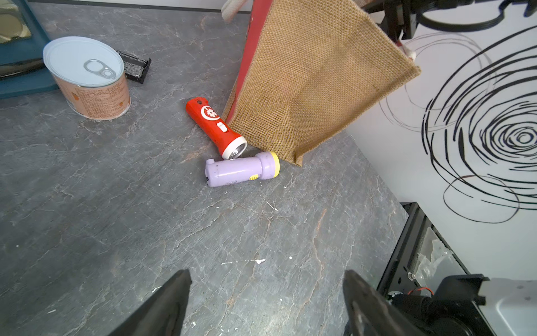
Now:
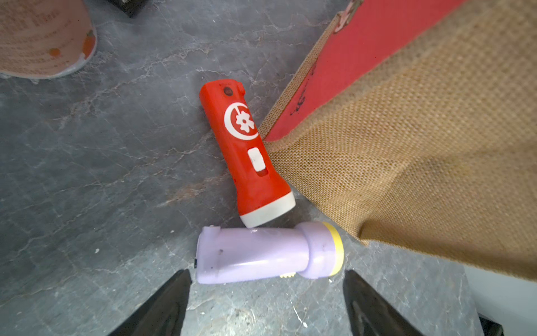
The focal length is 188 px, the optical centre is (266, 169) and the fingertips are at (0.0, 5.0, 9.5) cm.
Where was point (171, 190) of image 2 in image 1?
[184, 155]
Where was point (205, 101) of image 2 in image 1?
[189, 109]
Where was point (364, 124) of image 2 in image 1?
[261, 94]
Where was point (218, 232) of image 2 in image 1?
[214, 162]
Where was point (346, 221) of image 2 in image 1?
[284, 154]
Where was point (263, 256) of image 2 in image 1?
[238, 167]
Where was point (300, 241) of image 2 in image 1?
[256, 160]
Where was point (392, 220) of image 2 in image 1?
[303, 142]
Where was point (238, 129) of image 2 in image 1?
[209, 116]
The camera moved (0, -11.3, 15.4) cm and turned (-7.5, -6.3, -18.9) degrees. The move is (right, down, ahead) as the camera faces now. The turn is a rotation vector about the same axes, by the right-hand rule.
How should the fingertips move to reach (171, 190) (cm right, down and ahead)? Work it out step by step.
In image 1: (184, 155)
Lens distortion: small
With the camera's turn undone = (184, 155) rotated by (7.5, 6.3, 18.9) degrees = (218, 109)
Shift in y = 109 - 190 = -81 px
Pixels from centre = 109 - 169 = -60 px
Depth = (focal length * move down - pixels from centre * move ahead) / shift = (188 * (-11.3) - (-60) * 15.4) / (-81) = (-2124.4 - (-924)) / (-81) = -1200.4 / (-81) = 14.8 cm
Right of the camera ≈ -7.5 cm
Down from the camera ≈ 1.5 cm
From the fingertips = (right, down, depth) - fingertips = (-7.5, 1.5, 14.8) - (0.0, 5.0, 9.5) = (-7.5, -3.5, 5.3) cm
Is that point where the fingertips would close? no
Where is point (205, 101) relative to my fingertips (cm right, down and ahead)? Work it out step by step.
In image 1: (189, 109)
Lens distortion: small, but non-square pixels can throw off triangulation
Estimated depth ≈ 15.6 cm
Right of the camera ≈ -5.0 cm
Down from the camera ≈ -5.3 cm
From the fingertips = (right, down, depth) - fingertips = (-5.0, -5.3, 15.6) - (0.0, 5.0, 9.5) = (-5.0, -10.3, 6.1) cm
Is that point where the fingertips would close? no
